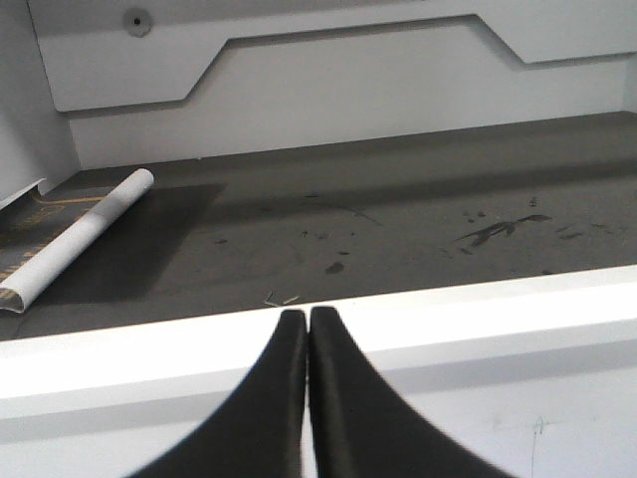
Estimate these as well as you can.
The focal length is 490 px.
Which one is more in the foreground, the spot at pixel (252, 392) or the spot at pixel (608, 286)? The spot at pixel (252, 392)
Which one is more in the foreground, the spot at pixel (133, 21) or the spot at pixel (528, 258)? The spot at pixel (528, 258)
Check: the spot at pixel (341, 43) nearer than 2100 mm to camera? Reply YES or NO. YES
